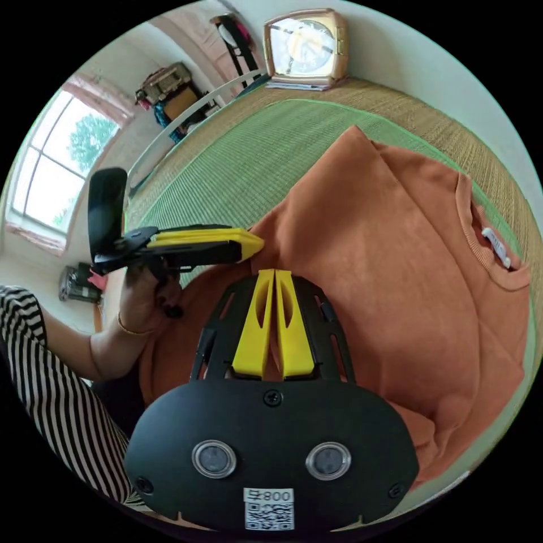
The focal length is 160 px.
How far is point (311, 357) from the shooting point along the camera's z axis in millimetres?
64

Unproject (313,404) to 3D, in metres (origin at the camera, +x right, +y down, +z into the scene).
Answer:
(0.013, 0.043, 0.042)

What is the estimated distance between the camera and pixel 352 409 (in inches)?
1.54

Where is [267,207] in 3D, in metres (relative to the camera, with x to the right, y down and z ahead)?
(-0.009, -0.091, 0.202)

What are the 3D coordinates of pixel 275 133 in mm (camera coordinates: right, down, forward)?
(2, -311, 266)

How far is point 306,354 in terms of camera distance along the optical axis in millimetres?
66

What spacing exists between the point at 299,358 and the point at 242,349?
2.6cm

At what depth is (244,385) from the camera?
0.048 m

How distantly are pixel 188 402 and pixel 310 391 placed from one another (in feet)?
0.142

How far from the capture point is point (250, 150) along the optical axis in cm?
27.3

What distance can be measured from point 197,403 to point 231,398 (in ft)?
0.041

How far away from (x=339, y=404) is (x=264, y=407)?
0.026 meters

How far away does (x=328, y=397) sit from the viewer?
4.4 centimetres

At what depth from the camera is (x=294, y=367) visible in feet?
0.200

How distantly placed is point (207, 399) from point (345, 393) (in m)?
0.048

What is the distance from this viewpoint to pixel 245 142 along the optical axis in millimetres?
291

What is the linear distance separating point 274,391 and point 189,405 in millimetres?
30

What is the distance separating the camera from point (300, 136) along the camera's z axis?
0.237 metres
